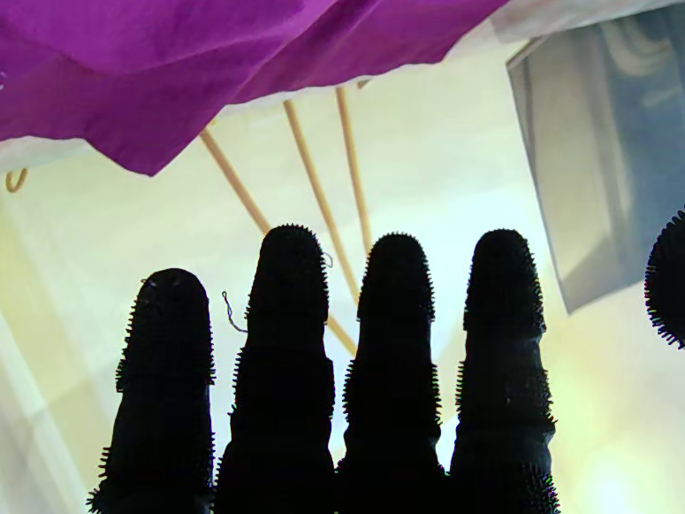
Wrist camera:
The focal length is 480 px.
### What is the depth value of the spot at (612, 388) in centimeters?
The camera is separated from the spot at (612, 388) by 72.1 cm.

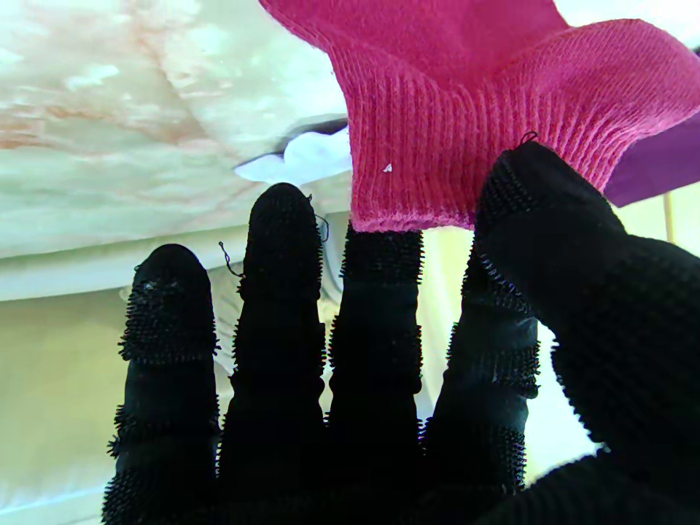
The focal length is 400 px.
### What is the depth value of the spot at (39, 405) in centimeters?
The camera is separated from the spot at (39, 405) by 38.3 cm.

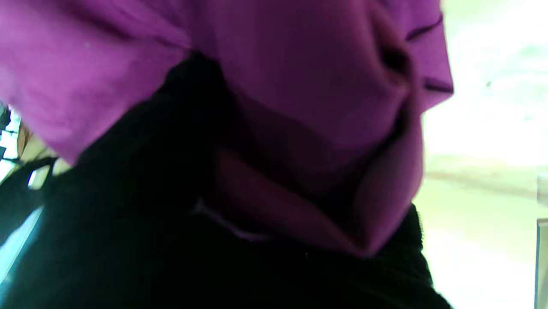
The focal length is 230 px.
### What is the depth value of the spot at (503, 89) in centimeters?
The camera is separated from the spot at (503, 89) by 10.0 cm.

